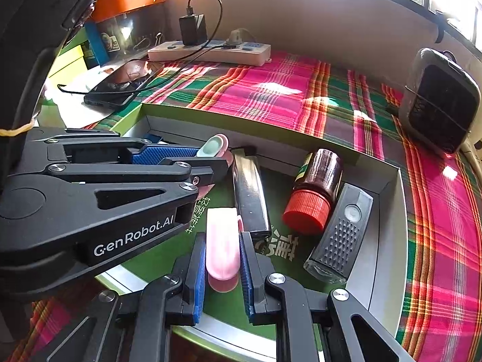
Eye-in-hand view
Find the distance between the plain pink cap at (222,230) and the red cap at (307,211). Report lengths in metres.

~0.049 m

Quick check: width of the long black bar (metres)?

~0.020 m

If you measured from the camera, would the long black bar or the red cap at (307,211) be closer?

the red cap

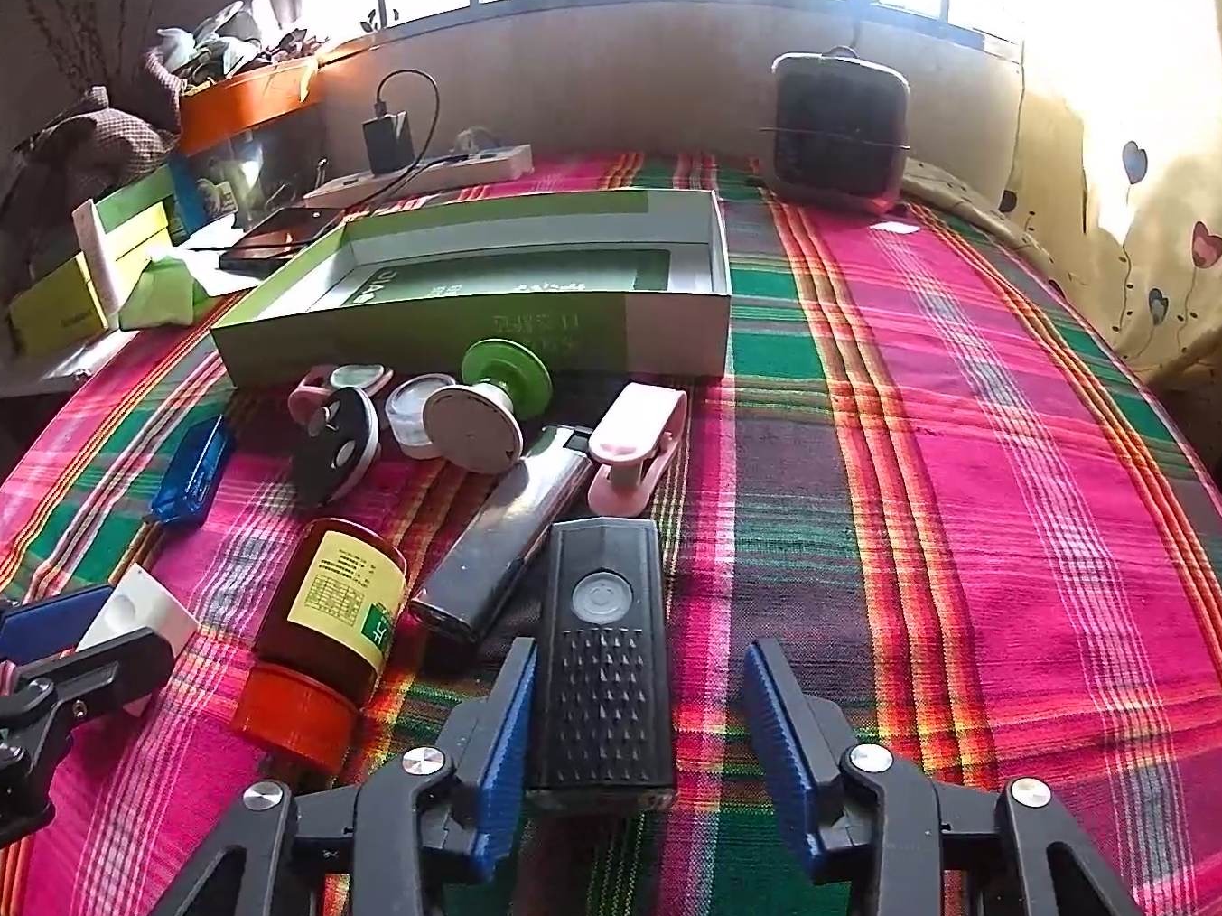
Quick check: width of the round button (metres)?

~0.012 m

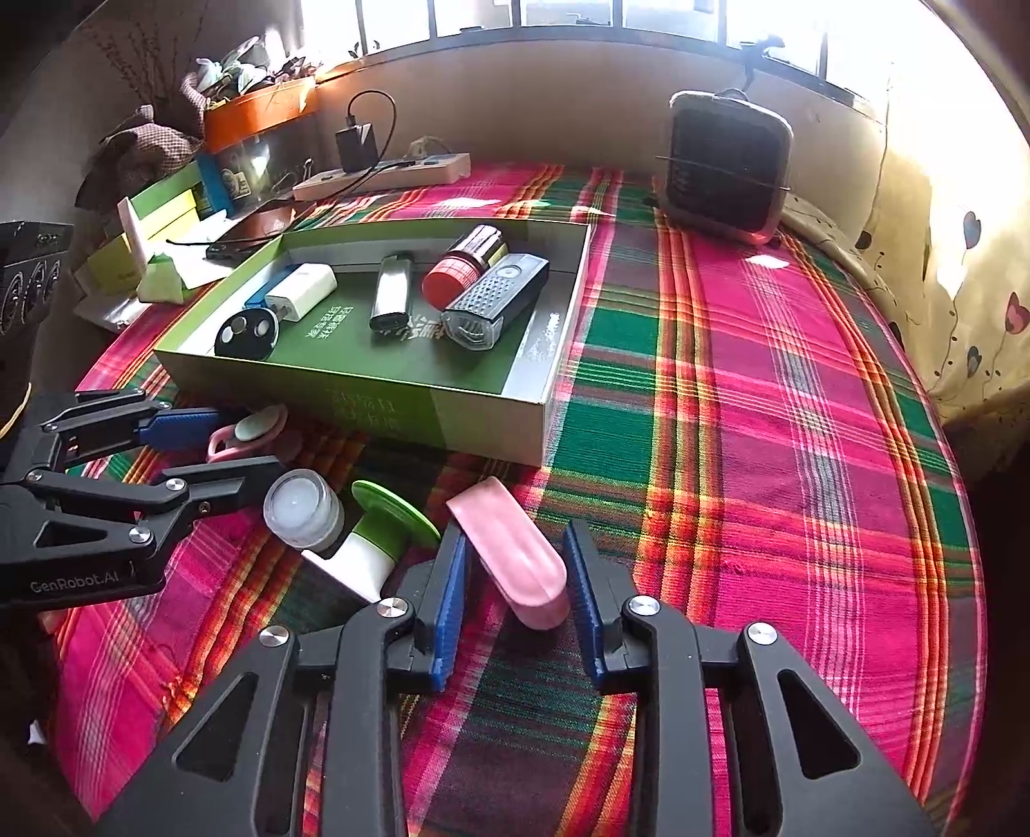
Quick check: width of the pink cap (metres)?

~0.019 m

